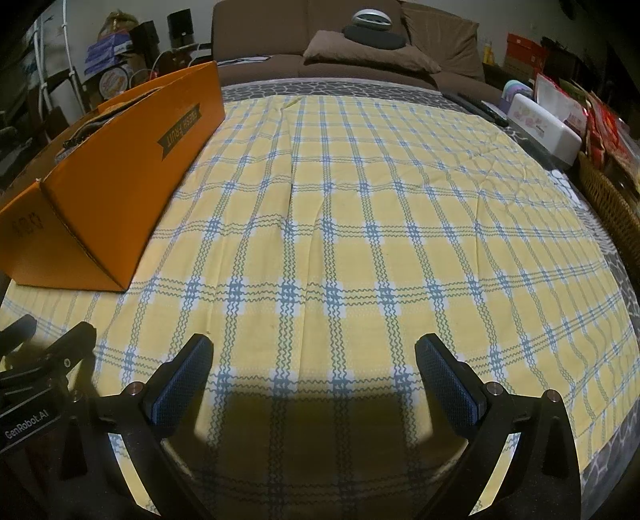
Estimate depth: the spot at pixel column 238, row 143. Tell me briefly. Maybe 232 mm.
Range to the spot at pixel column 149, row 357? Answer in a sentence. The spot at pixel column 149, row 357 sits about 100 mm away.
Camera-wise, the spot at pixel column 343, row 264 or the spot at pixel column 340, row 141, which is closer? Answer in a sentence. It looks like the spot at pixel column 343, row 264 is nearer.
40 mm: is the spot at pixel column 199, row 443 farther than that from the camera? yep
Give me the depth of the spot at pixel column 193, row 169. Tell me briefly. 207 mm or so.
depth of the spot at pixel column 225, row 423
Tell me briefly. 85 mm or so.
